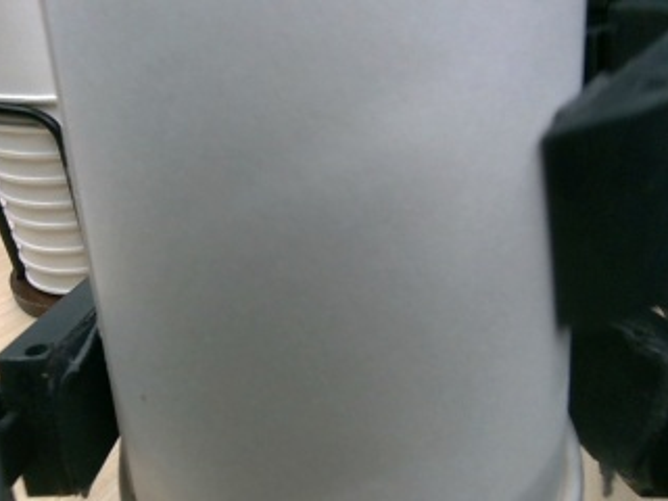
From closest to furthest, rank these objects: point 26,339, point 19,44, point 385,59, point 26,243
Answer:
point 385,59 → point 26,339 → point 19,44 → point 26,243

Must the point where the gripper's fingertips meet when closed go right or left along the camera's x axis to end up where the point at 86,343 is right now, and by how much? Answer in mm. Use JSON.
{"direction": "left", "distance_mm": 40}

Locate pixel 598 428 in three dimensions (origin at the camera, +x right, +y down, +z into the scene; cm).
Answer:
(4.3, 2.9, 7.8)

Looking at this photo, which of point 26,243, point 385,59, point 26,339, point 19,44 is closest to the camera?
point 385,59

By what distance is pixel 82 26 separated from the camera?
47mm

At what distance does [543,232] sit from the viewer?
6.1cm

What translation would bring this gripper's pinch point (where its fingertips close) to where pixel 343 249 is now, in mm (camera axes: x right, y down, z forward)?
(1, -8, -65)

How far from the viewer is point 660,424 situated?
6.8 cm

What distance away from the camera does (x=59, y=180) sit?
225 mm

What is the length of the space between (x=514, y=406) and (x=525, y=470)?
13 millimetres

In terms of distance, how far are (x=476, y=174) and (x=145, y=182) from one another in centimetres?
3.7

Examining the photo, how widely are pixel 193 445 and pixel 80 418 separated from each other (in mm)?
22

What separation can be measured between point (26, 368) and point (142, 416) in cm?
1.8

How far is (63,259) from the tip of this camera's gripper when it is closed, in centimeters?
20.8

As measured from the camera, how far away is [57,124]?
0.210 m

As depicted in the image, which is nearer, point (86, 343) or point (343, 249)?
point (343, 249)

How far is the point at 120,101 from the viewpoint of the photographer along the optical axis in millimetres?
48

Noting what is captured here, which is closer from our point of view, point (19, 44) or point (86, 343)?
point (86, 343)

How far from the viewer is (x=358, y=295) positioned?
0.051 meters

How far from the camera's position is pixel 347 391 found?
0.178 feet

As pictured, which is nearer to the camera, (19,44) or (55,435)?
(55,435)

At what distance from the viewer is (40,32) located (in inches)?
7.88

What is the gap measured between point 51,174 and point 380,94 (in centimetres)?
23.6

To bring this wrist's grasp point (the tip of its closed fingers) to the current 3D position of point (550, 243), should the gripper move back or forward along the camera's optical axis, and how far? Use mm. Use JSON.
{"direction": "back", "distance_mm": 52}

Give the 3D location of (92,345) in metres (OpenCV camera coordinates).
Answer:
(-0.039, 0.015, 0.071)

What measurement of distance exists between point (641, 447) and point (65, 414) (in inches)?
3.37

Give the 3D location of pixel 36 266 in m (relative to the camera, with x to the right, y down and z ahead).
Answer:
(-0.177, 0.009, 0.254)
